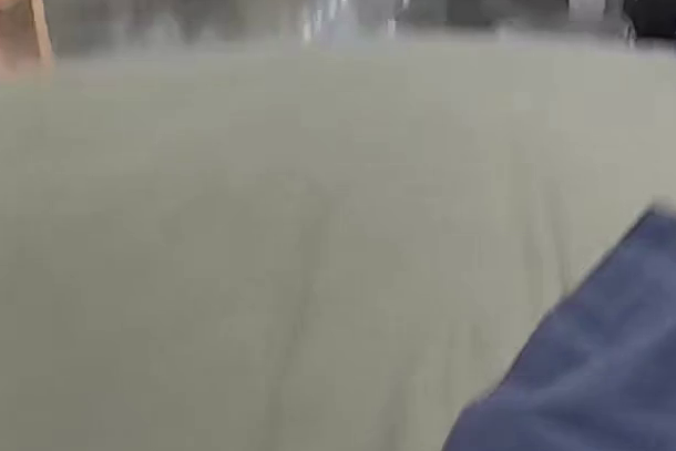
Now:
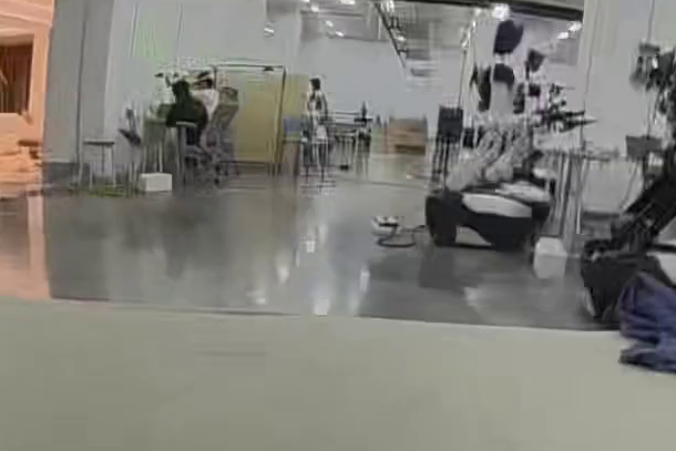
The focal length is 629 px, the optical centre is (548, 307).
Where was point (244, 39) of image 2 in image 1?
out of view
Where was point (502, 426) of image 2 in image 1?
[535, 150]
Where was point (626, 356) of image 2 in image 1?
out of view
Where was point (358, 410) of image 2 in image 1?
[334, 139]
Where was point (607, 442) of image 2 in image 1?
out of view
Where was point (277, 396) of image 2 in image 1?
[228, 132]
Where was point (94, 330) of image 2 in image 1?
[28, 99]
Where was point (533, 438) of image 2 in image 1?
[579, 166]
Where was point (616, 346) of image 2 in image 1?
out of view
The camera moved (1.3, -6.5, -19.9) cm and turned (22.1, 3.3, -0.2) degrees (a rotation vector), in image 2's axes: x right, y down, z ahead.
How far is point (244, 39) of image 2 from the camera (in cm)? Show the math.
In image 1: out of view, so can't triangulate
Depth: about 645.2 cm
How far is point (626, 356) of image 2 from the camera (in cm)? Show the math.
In image 1: out of view, so can't triangulate
Depth: about 97.0 cm
